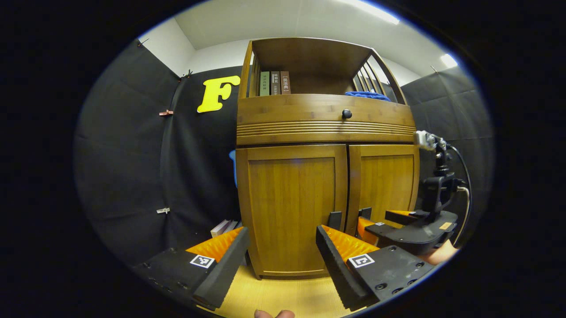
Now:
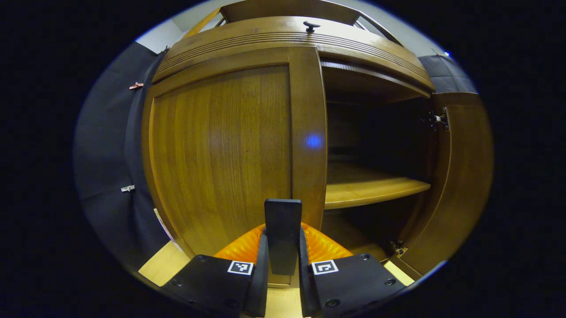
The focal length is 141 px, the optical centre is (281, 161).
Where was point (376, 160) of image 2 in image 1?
hidden
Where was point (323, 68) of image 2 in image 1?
[350, 148]
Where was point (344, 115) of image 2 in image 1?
hidden
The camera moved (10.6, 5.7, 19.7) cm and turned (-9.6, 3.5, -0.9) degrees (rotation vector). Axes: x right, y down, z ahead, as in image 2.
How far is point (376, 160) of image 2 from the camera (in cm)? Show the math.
Match in image 1: hidden, so can't triangulate
Depth ≈ 39.6 cm
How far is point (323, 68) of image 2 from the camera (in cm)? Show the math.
Match in image 1: (350, 148)
Lens distortion: too large to triangulate
Depth ≈ 15.6 cm
